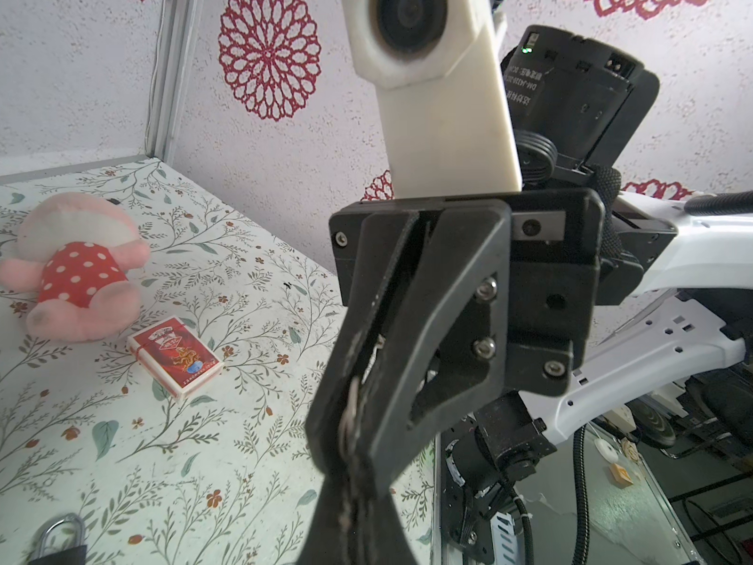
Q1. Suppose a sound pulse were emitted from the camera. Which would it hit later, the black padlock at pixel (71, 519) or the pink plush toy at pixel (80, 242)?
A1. The pink plush toy.

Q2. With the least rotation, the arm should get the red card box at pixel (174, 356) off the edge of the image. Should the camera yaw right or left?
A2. Right.

